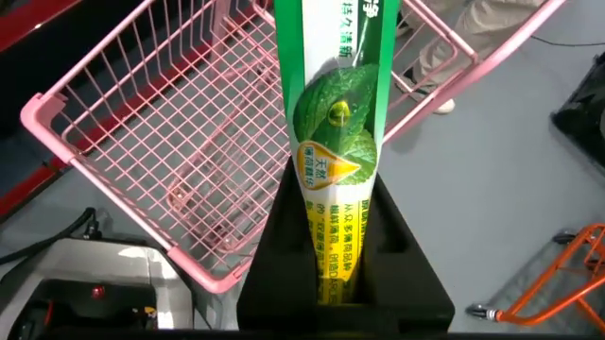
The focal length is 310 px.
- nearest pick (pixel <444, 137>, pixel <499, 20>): Pixel <499, 20>
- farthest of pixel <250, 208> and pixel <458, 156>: Pixel <458, 156>
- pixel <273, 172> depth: 111.4 centimeters
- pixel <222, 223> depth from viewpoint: 104.0 centimeters
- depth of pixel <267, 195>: 108.8 centimeters
